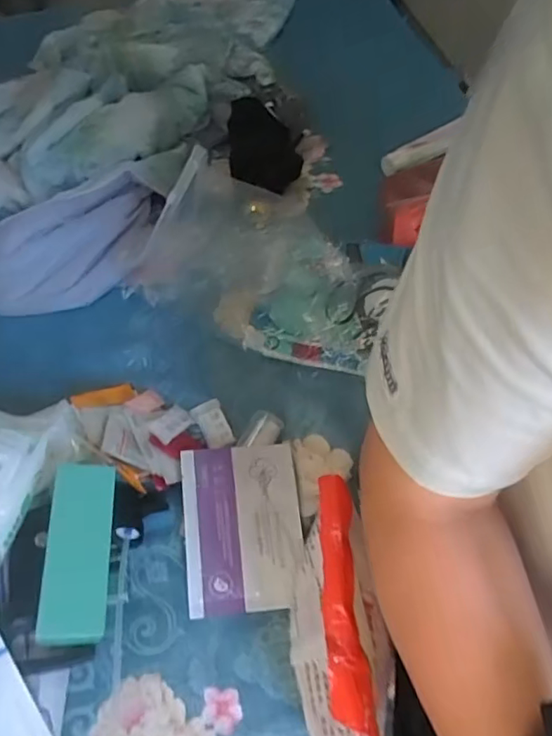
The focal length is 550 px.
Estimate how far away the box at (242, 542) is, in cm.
53.1
